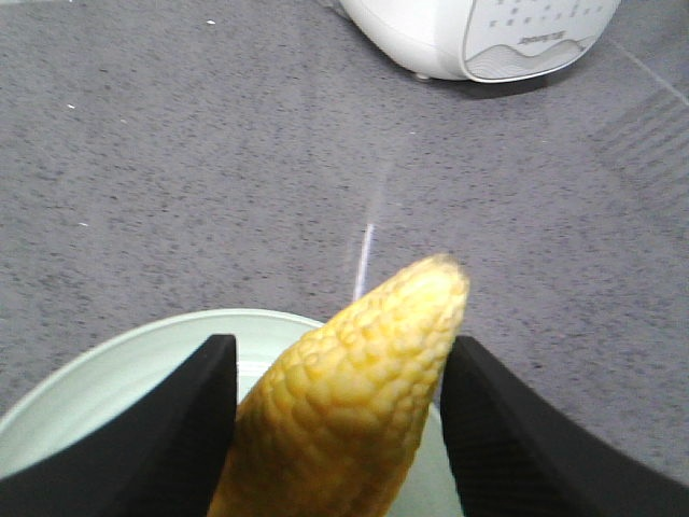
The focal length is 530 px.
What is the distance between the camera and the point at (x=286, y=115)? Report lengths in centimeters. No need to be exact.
That's 39 cm.

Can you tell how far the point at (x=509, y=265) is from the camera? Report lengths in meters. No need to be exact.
I'd say 0.33 m.

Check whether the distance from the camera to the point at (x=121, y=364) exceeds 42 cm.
no

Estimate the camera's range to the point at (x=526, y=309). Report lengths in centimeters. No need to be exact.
Roughly 31 cm from the viewpoint.

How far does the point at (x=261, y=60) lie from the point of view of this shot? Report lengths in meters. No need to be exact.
I'd estimate 0.44 m.

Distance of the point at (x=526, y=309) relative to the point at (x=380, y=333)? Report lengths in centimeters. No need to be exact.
About 22 cm.

